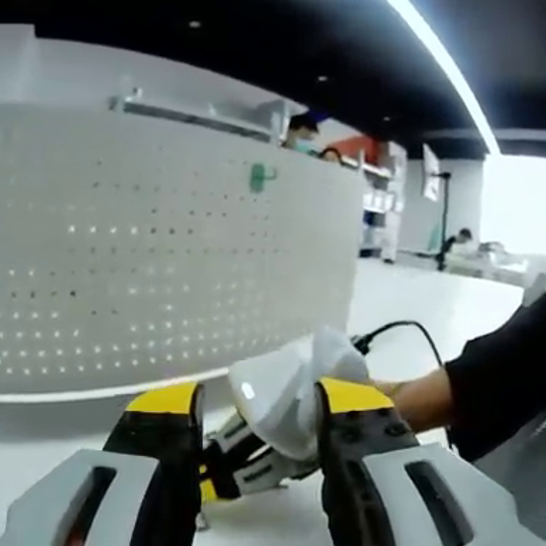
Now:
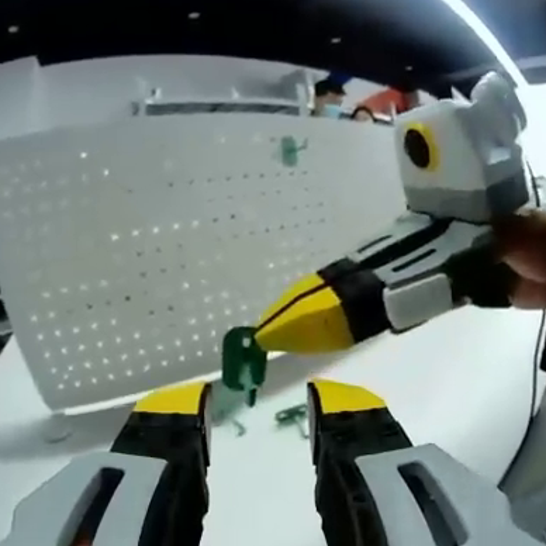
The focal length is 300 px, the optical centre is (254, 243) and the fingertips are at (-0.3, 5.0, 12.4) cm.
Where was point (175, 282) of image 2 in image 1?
[122, 286]
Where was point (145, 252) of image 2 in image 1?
[99, 250]
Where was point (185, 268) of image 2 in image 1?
[135, 273]
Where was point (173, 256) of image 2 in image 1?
[126, 260]
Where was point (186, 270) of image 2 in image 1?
[135, 276]
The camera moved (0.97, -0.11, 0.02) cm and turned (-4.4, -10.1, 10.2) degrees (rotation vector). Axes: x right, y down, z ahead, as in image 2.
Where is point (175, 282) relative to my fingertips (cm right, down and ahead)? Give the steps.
Match in image 1: (122, 286)
Lens distortion: too large to triangulate
Depth by eye ~ 37.1 cm
Right of the camera ~ -10.2 cm
Down from the camera ~ 4.9 cm
Offset = (right, down, depth) - fingertips = (-10.2, 4.9, 37.1) - (-0.3, 5.0, 12.4) = (-9.9, -0.1, 24.7) cm
Between the fingers? no
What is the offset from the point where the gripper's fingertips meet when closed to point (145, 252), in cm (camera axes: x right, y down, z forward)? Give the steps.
Match in image 1: (99, 250)
Lens distortion: too large to triangulate
Depth by eye ~ 34.9 cm
Right of the camera ~ -13.3 cm
Down from the camera ~ 1.1 cm
Offset = (right, down, depth) - fingertips = (-13.3, 1.1, 34.9) - (-0.3, 5.0, 12.4) = (-13.0, -3.9, 22.5) cm
Between the fingers? no
